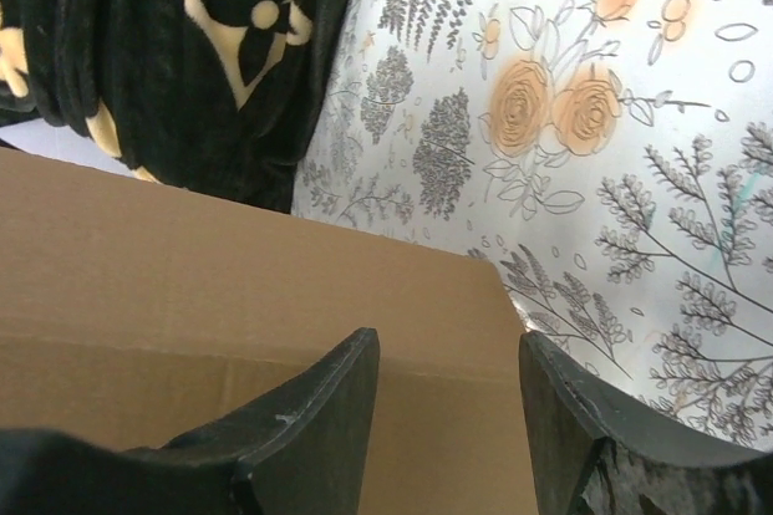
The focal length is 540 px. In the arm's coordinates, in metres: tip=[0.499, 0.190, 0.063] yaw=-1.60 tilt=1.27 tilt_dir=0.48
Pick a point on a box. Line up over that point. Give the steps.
Box: pixel (132, 299)
Spot straight below the gripper: (596, 337)
Offset right in the picture ≈ -0.032 m
Offset up in the picture ≈ 0.011 m
Picture right, in the arm's axes = (cos(yaw), sin(yaw)) = (cos(-1.60), sin(-1.60)) = (-0.029, -1.000)
Picture up, in the arm's axes = (-sin(yaw), cos(yaw)) = (1.000, -0.029)
Move = offset right * picture right + offset up * picture up = -0.032 * (-0.029, -1.000) + 0.011 * (1.000, -0.029) = (0.012, 0.032) m
Goal = tip + move = (0.499, 0.190) + (0.012, 0.032) = (0.511, 0.222) m
Length of the move = sqrt(0.012^2 + 0.032^2) = 0.034 m
Already lined up (within 0.02 m)? 0.034 >= 0.02, so no
